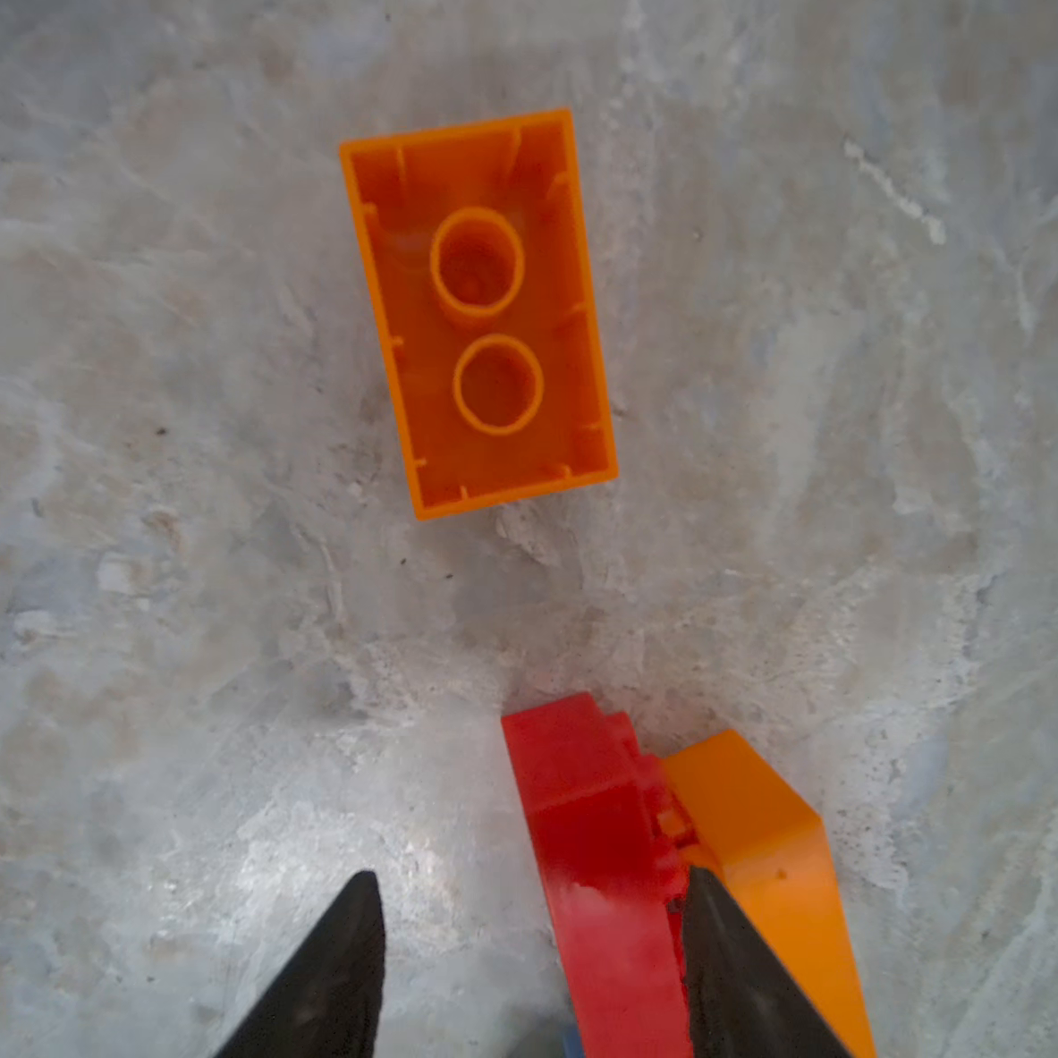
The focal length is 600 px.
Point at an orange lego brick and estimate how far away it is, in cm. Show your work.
Pixel: (469, 217)
Opposite edges: (378, 332), (592, 298)
Span in the image = √((592 - 378)² + (332 - 298)²) = 217 px
True span ≈ 3.3 cm
Distance from the camera = focal length · true span / span in the image = 600 · 3.3 / 217 = 9.1 cm
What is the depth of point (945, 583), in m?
0.138
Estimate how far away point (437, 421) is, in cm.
9.4
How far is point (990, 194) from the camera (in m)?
0.124
